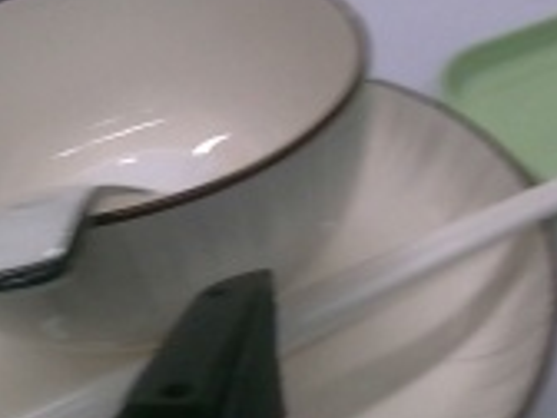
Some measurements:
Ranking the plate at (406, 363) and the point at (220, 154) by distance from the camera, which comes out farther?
The point at (220, 154)
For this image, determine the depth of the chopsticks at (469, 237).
18 cm
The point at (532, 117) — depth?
26 cm
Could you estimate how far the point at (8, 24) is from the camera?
21 cm
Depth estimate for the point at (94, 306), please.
14 cm
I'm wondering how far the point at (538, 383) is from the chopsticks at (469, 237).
5 cm
